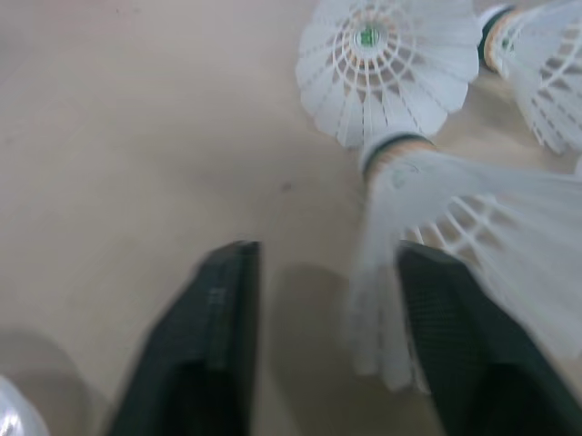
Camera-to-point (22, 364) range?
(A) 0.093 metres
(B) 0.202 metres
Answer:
(A)
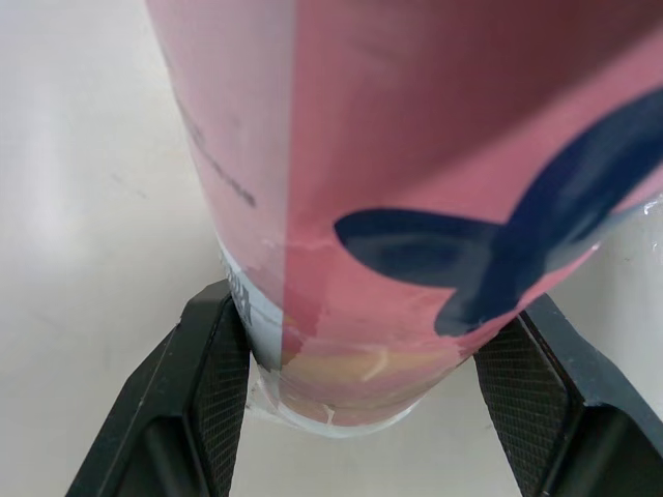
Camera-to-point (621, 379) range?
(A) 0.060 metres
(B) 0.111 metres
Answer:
(A)
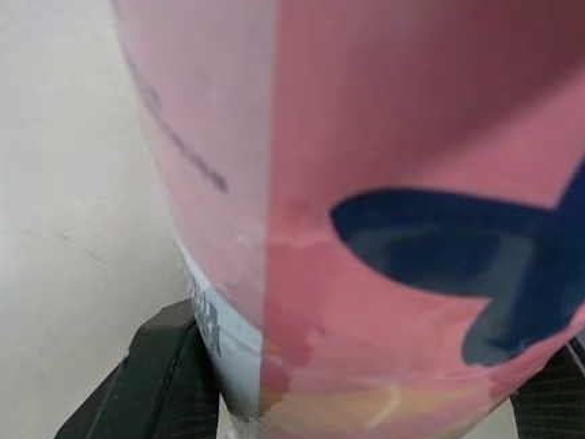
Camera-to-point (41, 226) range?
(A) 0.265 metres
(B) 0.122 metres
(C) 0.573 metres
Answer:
(B)
